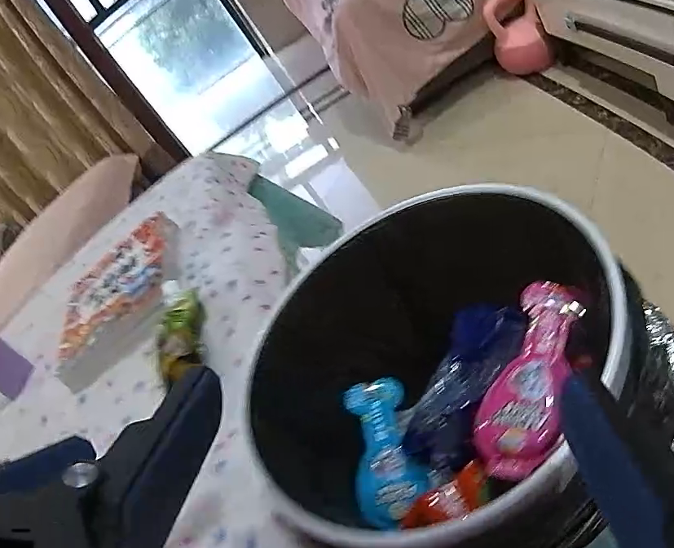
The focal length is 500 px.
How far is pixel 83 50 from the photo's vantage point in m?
2.008

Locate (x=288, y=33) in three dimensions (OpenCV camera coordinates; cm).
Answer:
(-37.7, -169.2, 328.2)

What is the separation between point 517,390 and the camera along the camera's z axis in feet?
0.730

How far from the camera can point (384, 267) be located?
32.2cm

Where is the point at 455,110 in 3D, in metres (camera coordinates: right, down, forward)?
(0.339, -0.473, 1.379)

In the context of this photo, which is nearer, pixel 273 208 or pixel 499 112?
pixel 273 208

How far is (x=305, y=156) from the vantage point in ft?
5.738

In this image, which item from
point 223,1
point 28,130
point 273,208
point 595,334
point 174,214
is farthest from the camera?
point 223,1

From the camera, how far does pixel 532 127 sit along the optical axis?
3.686ft

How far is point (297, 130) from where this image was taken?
200.1 centimetres

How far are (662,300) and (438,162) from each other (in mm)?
716

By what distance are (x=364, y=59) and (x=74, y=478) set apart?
1.355m

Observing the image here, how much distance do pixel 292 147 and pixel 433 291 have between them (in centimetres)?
164.9

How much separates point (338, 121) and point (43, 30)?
1424mm

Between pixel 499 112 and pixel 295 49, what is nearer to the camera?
pixel 499 112

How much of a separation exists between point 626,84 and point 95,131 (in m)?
2.142

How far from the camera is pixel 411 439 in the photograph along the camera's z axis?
0.272 metres

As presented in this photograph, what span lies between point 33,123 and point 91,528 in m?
2.516

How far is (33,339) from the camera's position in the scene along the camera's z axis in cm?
64.3

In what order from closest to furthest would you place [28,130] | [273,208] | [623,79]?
[273,208] < [623,79] < [28,130]

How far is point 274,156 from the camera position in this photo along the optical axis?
6.352ft

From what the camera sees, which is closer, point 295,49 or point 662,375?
point 662,375

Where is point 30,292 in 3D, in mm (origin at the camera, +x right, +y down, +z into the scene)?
(-1000, 76, 1418)
